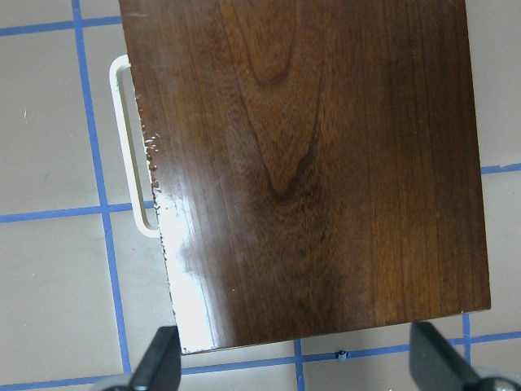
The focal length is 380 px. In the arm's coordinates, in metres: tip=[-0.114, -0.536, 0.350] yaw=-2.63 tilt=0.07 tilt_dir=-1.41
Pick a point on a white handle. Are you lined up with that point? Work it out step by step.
White handle: pixel (131, 147)
Spot straight below the gripper: (275, 259)
Error right in the image ~ -0.131 m
Error up in the image ~ 0.100 m
Image right, in the arm's axes = (cos(yaw), sin(yaw)) = (cos(-2.63), sin(-2.63)) = (-0.872, -0.490)
Image up, in the arm's axes = (-sin(yaw), cos(yaw)) = (0.490, -0.872)
Move = error right * image right + error up * image up = -0.131 * (-0.872, -0.490) + 0.100 * (0.490, -0.872) = (0.163, -0.023) m
New position = tip + move = (-0.114, -0.536) + (0.163, -0.023) = (0.049, -0.559) m
Length of the move = sqrt(0.163**2 + (-0.023)**2) = 0.165 m
Lined up (within 0.02 m)? 0.165 >= 0.02, so no
